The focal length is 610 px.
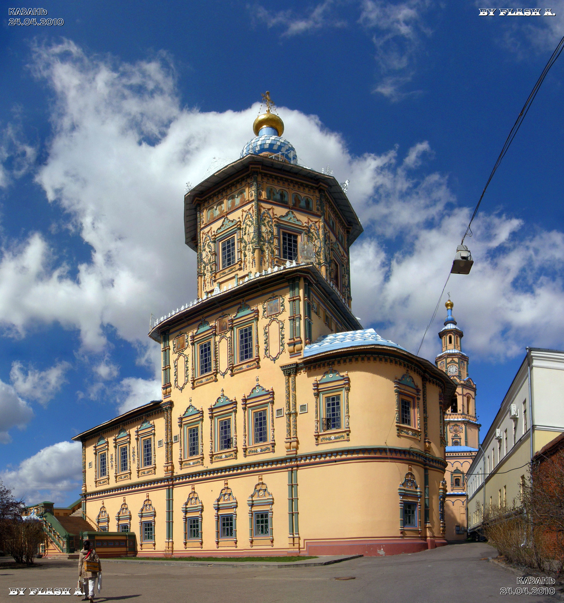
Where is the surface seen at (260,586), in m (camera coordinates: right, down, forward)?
(-0.55, 7.16, 15.41)

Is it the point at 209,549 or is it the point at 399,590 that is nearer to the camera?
the point at 399,590

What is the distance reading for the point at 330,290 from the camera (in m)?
31.2

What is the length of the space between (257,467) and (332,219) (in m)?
15.8

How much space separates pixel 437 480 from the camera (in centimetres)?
2853

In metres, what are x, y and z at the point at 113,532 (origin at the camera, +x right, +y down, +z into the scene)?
(-9.44, 12.89, 34.25)

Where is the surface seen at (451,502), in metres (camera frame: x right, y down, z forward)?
(17.76, 21.05, 64.19)

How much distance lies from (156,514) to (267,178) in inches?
757

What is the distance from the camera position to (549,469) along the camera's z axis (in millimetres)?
19094

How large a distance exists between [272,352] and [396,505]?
861 centimetres

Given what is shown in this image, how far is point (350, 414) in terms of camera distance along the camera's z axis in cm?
2566

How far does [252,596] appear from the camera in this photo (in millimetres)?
13531

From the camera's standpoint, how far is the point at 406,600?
12.0 m

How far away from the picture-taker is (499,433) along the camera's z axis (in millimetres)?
34625

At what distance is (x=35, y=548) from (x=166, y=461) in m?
7.83

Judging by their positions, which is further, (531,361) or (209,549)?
(209,549)

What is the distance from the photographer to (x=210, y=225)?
35.5 meters

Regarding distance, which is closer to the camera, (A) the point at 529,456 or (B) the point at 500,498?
(A) the point at 529,456

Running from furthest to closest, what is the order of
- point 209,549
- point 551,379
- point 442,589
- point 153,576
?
point 209,549 → point 551,379 → point 153,576 → point 442,589

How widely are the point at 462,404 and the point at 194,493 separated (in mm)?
54475

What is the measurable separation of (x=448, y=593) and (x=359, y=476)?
12166mm

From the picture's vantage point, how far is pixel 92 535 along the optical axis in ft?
107

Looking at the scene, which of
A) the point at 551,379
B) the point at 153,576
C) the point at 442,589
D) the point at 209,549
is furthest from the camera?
the point at 209,549
